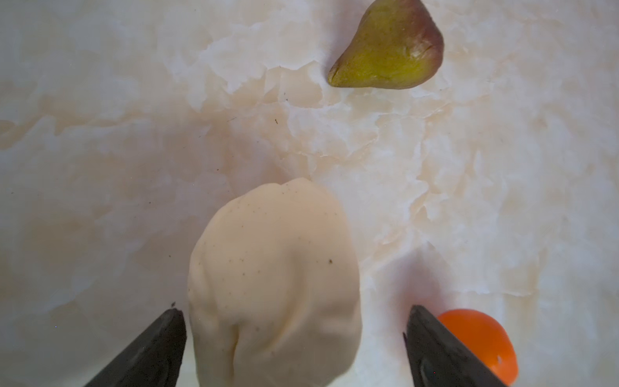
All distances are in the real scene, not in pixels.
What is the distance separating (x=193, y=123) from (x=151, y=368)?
0.336 ft

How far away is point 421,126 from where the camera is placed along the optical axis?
18.6 centimetres

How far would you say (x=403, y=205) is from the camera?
0.171 metres

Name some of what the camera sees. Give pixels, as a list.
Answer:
- dough (275, 296)

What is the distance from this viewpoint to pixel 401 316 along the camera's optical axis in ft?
0.517

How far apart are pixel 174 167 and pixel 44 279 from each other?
6.7 cm

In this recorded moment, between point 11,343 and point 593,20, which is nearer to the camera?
point 11,343

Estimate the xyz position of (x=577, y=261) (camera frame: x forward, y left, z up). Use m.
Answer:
(0.211, -0.197, -0.047)

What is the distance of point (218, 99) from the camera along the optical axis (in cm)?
14.2

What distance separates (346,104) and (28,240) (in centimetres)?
17.2

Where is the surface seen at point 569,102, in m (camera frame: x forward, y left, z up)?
(0.245, -0.232, 0.077)

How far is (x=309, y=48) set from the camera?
16.7 centimetres

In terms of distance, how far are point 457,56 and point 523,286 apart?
163mm

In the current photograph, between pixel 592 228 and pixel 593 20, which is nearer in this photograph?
pixel 592 228

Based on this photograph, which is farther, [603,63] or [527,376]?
[603,63]

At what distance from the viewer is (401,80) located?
0.151 meters

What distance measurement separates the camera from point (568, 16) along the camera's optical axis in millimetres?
272

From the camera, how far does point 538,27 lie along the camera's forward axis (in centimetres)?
25.2
